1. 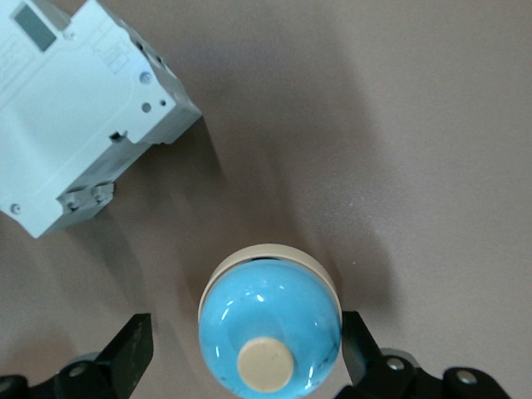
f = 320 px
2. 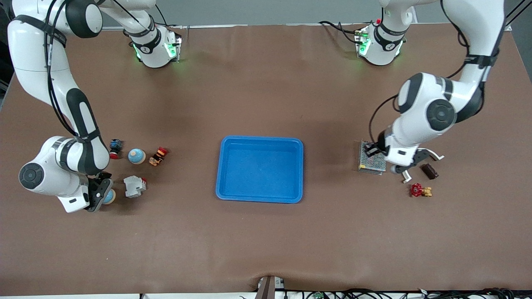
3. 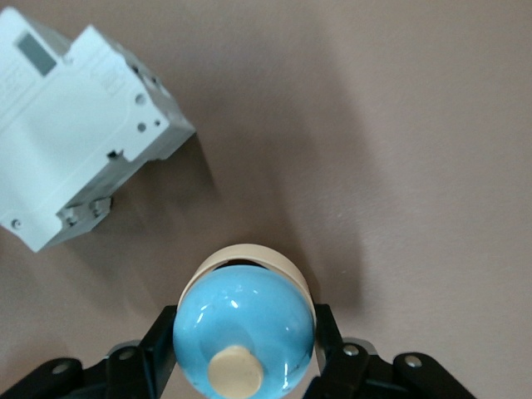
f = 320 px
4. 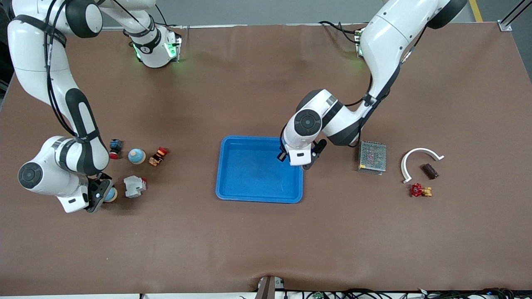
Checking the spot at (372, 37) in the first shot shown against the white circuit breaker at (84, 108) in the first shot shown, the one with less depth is the white circuit breaker at (84, 108) in the first shot shown.
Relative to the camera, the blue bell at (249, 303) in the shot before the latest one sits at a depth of 120 millimetres.
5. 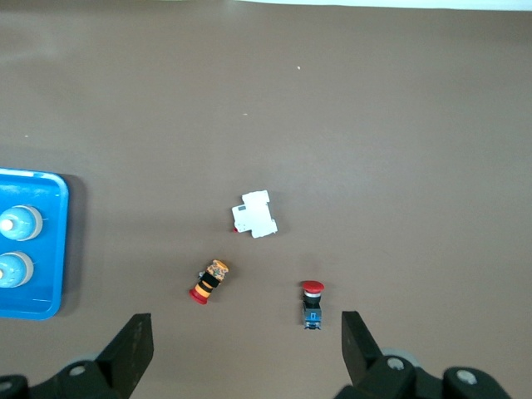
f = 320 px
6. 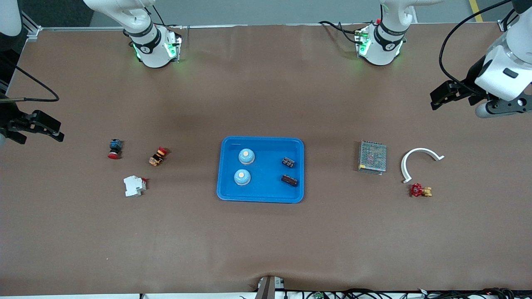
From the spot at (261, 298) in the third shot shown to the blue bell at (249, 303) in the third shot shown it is 5 millimetres.
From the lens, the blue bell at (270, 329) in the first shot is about 112 millimetres away.
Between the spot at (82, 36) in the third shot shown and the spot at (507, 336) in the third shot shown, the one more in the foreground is the spot at (82, 36) in the third shot shown.
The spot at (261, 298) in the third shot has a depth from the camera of 122 millimetres.
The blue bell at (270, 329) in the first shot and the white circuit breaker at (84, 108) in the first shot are 98 millimetres apart.
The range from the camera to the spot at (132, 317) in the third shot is 160 millimetres.
